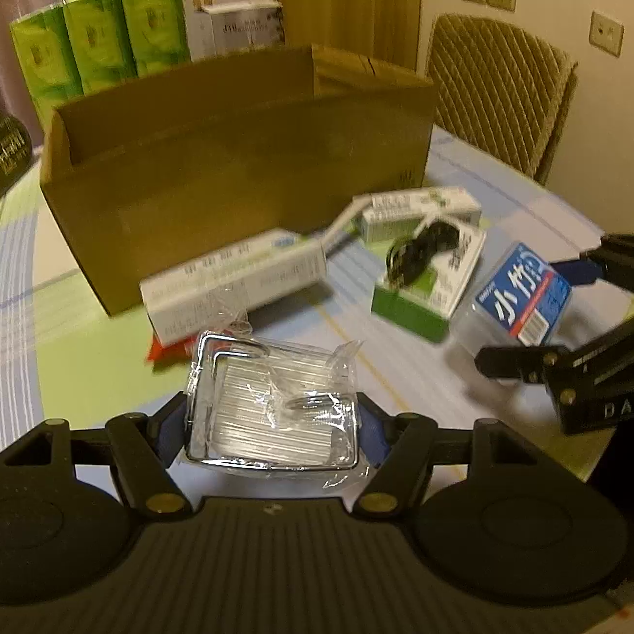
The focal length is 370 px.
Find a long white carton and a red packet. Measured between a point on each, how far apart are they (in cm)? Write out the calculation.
Long white carton: pixel (231, 283), depth ≈ 22.1 cm
Red packet: pixel (168, 349), depth ≈ 22.6 cm
Offset in the image plane ≈ 5.9 cm
Depth offset = 22.6 - 22.1 = 0.5 cm
Total distance = √(offset in the image plane² + depth offset²) = √(5.9² + 0.5²) = 5.9 cm
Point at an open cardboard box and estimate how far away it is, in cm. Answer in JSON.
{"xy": [241, 161], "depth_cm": 23.2}
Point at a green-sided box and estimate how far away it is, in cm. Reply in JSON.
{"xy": [431, 293], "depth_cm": 22.8}
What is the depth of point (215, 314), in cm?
22.4
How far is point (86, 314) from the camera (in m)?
0.276
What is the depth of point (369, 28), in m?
0.746
